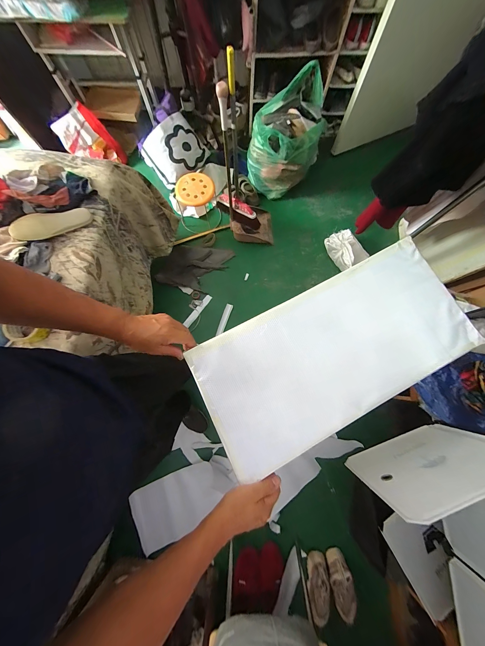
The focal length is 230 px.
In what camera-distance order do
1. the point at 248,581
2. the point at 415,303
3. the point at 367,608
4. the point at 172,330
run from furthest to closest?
the point at 367,608
the point at 248,581
the point at 415,303
the point at 172,330

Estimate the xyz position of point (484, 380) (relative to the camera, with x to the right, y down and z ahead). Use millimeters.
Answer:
(771, 184, 737)

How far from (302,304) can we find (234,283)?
107.8 cm

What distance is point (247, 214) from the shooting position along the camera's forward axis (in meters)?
1.386

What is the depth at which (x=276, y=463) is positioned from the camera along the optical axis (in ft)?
1.404

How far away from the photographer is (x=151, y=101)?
1.683m

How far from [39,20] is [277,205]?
1.508m

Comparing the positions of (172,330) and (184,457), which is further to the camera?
(184,457)

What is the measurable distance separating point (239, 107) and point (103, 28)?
2.812 ft

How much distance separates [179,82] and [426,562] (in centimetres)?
305.3

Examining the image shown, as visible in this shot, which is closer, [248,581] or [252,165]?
[248,581]

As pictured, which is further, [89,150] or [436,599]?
[89,150]

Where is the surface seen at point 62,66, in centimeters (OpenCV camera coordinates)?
(-120.3, -171.4, 154.4)

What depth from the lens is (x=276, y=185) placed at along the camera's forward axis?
161.2 cm

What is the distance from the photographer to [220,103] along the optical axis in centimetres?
83.0

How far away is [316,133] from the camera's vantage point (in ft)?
4.635

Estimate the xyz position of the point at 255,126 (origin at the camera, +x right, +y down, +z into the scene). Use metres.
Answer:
(0.080, -1.183, 1.390)

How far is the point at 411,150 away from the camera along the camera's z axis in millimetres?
768

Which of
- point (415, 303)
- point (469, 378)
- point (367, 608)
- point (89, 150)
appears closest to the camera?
point (415, 303)

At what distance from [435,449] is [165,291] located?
4.734ft

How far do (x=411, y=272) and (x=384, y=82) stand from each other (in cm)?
168.1

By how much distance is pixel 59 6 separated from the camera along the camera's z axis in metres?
1.058

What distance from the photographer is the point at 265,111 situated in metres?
1.379
